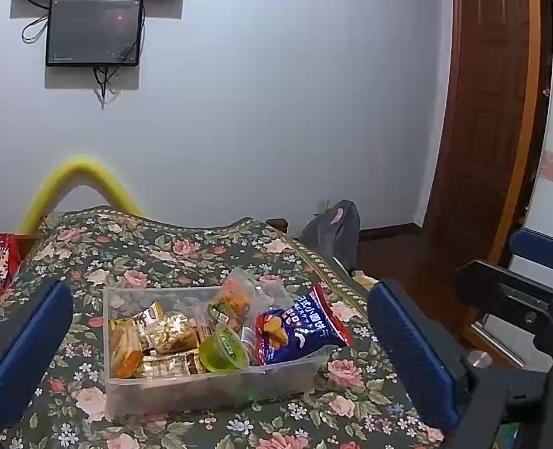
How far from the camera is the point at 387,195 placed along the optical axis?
7.437ft

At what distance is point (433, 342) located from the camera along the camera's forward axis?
0.083 meters

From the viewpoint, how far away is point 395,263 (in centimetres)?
211.7

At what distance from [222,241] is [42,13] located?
121.7 cm

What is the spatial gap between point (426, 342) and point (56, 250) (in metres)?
0.718

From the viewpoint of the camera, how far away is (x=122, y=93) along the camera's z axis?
4.413ft

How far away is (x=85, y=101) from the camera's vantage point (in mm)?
1289

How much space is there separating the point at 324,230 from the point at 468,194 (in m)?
0.996

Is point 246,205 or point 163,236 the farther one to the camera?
point 246,205

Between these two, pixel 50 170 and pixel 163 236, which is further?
pixel 50 170

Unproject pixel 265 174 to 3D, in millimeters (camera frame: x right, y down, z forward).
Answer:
(-56, -253, 1804)

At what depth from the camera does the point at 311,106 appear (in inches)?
69.52

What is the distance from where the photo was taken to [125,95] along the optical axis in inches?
53.28

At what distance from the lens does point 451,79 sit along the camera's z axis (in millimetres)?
1994

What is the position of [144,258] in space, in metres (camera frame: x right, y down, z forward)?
(-0.254, 0.070, 0.665)

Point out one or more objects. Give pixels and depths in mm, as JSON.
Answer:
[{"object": "smaller dark screen", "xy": [95, 33], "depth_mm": 1127}]

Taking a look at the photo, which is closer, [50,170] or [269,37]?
[50,170]

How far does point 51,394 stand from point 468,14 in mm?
2537
